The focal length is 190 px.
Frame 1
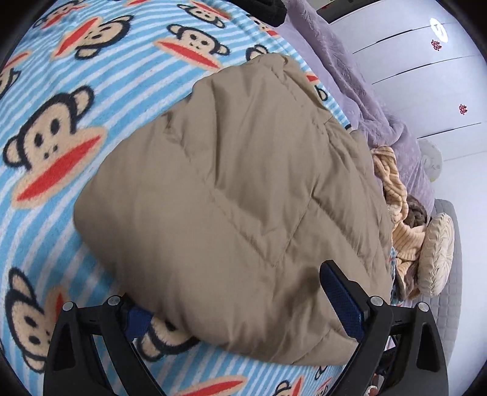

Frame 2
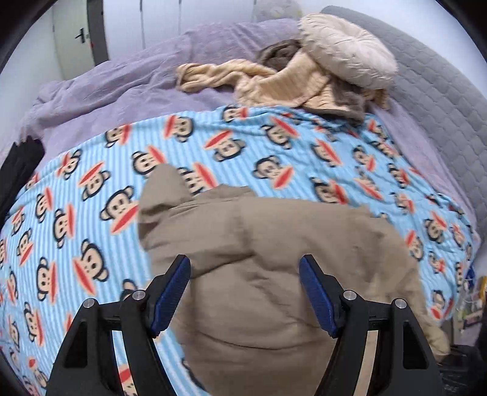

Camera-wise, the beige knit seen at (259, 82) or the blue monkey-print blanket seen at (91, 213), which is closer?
The blue monkey-print blanket.

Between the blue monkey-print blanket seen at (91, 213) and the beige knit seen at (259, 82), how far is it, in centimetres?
About 51.0 centimeters.

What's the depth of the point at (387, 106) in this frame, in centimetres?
About 46.3 centimeters.

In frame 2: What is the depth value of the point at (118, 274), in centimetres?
About 21.7 centimeters.

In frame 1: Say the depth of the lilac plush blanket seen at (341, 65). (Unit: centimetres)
About 39.0 centimeters.

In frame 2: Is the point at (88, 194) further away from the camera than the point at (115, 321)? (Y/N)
Y.

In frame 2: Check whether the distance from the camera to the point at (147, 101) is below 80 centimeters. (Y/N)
Y.

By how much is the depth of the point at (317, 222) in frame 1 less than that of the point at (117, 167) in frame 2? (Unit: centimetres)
17.0 centimeters.

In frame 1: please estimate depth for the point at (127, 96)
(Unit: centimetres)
About 9.7 centimeters.

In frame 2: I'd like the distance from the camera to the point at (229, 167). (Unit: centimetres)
About 34.6 centimeters.

